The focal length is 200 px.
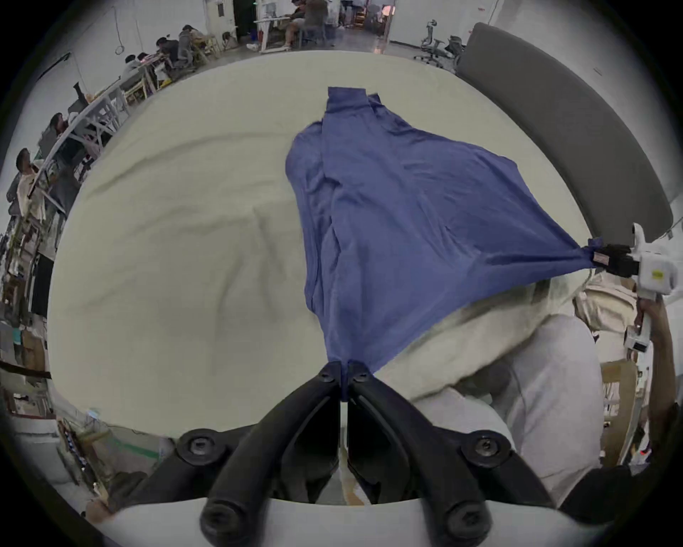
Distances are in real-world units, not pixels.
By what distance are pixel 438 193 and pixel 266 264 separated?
0.952 ft

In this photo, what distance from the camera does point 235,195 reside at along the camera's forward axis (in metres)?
0.266

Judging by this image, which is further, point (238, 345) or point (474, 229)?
point (474, 229)

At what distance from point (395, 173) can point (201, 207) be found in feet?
0.949

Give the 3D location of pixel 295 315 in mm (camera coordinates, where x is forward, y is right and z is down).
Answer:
(221, -52, 46)

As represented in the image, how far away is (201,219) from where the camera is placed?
24.9 centimetres

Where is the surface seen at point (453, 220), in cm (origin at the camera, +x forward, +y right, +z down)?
(28.6, 17.7, -8.6)

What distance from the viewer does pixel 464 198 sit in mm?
303

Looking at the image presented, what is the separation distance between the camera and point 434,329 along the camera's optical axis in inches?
8.99

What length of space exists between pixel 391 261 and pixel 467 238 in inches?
5.80

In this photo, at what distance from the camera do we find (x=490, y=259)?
26.4 cm

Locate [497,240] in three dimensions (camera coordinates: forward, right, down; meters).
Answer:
(0.283, 0.270, -0.059)

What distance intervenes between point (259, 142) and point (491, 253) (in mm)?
449

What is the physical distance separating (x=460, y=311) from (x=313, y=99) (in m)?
0.556

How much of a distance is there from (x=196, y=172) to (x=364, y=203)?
1.032ft

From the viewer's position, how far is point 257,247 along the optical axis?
0.797 feet

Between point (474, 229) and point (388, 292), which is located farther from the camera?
point (474, 229)

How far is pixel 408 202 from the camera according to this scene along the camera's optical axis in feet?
0.803

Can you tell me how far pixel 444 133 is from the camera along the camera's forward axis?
0.379m

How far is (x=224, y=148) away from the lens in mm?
299

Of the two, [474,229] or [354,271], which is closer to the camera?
[354,271]
